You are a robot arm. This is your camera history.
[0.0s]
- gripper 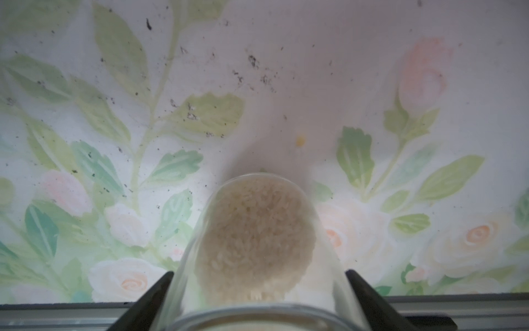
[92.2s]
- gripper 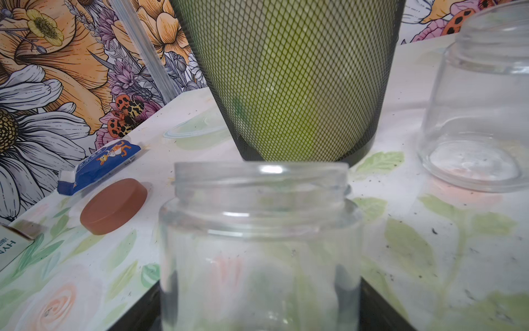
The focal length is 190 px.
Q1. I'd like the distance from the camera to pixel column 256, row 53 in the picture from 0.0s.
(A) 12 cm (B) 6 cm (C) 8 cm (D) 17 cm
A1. A

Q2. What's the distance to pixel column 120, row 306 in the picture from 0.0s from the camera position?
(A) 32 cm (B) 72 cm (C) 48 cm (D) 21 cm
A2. D

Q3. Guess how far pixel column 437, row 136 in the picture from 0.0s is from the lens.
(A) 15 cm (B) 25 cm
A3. A

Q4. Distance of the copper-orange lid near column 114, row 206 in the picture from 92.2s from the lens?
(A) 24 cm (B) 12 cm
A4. A

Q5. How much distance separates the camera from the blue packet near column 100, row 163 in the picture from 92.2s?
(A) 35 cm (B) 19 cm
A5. A

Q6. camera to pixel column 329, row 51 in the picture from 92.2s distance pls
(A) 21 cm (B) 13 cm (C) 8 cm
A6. B

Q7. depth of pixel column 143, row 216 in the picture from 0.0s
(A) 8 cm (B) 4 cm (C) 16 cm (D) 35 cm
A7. C

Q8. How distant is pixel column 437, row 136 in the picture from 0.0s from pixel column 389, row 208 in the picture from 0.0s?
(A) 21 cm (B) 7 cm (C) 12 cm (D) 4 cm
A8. B

